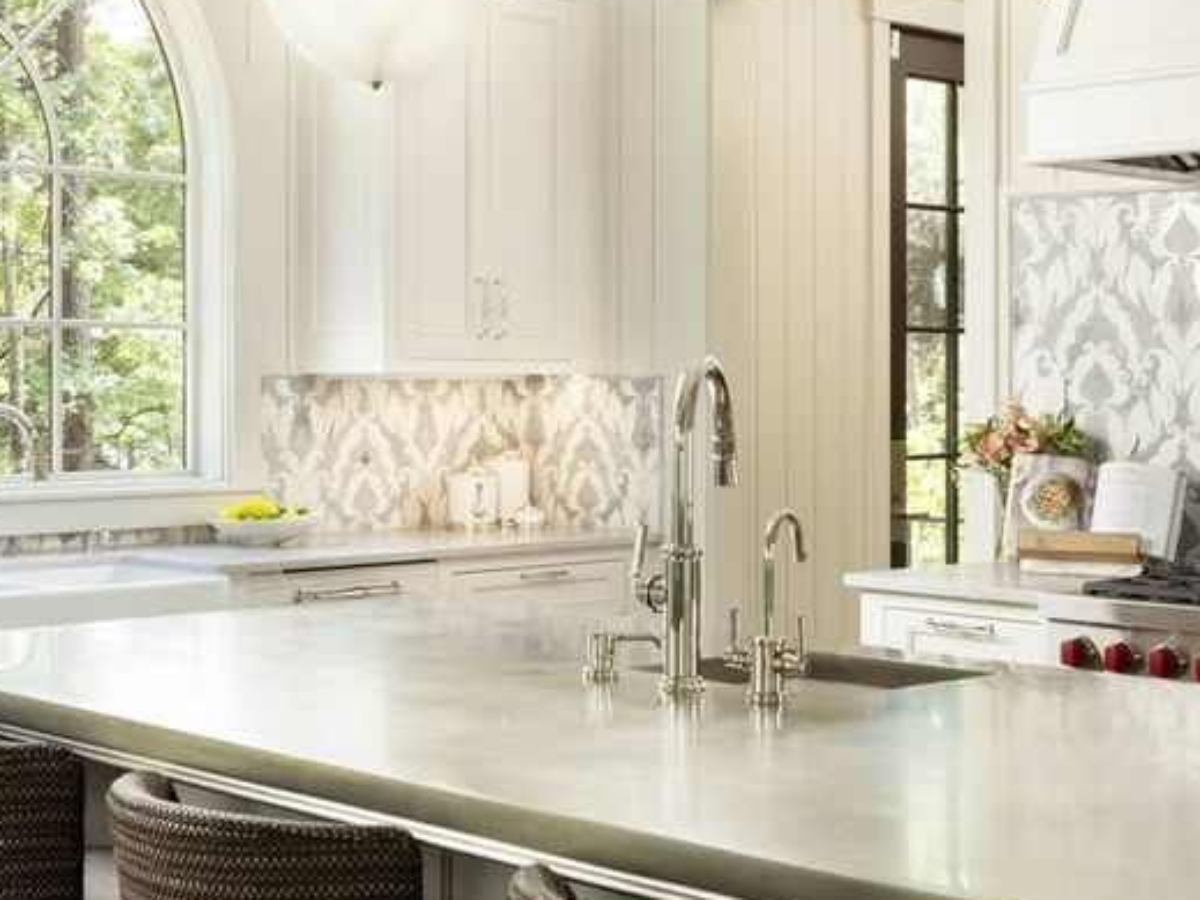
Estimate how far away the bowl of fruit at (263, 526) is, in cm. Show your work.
Opposite edges: (212, 519), (313, 527)
Real size: about 28.0 cm
Size in pixels = sqrt((313 - 212)^2 + (527 - 519)^2) = 101 px
Focal length: about 2150 px
Distance = focal length * real size / size in pixels = 2150 * 28.0 / 101 = 596.0 cm
